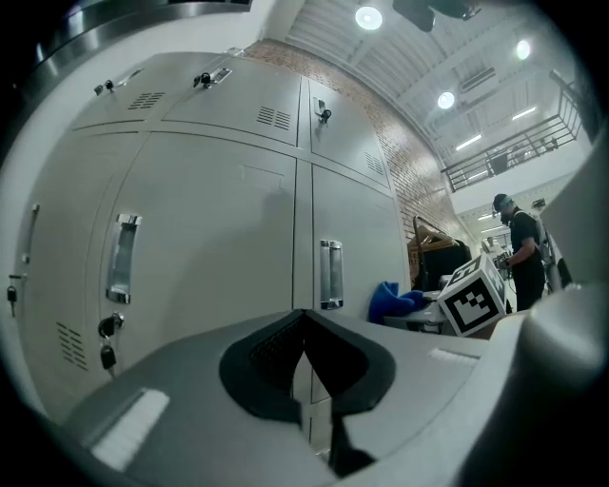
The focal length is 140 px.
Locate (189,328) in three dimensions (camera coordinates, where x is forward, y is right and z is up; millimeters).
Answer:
(123, -132, -99)

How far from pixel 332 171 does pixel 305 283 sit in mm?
223

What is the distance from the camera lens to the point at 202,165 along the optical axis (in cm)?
16.4

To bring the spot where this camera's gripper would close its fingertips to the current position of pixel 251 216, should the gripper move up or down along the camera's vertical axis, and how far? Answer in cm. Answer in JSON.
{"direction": "up", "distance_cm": 8.8}

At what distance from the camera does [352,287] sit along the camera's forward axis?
0.760ft

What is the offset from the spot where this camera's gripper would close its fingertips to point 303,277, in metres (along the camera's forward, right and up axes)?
(0.088, -0.011, 0.004)

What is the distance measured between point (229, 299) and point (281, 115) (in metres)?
0.357

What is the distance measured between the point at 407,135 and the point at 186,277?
14.571 feet

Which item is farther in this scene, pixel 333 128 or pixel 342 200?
pixel 333 128

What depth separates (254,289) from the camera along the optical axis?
0.167 meters

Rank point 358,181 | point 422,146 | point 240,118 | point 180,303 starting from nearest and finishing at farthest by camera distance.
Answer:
point 180,303
point 240,118
point 358,181
point 422,146

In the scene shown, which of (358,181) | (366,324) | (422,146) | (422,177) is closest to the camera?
(366,324)

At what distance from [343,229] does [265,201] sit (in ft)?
0.462

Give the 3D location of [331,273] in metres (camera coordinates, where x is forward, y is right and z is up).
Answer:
(0.220, 0.041, -0.049)

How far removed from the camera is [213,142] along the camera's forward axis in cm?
17.6

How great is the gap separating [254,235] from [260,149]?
0.149m

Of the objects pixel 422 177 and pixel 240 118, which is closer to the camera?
pixel 240 118

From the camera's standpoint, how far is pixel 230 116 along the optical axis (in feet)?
0.646

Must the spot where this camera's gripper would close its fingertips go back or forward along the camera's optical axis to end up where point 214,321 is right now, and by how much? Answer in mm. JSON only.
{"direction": "forward", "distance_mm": 28}

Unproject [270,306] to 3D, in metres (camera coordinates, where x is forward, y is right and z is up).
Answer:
(0.170, -0.043, -0.082)

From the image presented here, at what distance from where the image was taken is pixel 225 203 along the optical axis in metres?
0.171

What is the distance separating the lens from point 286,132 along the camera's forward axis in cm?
24.4

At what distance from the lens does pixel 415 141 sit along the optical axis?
9.030 feet

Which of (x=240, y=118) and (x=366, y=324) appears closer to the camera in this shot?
(x=366, y=324)

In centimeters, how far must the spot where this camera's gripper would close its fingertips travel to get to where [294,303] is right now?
8.3

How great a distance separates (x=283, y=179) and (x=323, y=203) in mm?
78

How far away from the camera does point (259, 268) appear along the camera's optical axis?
175mm
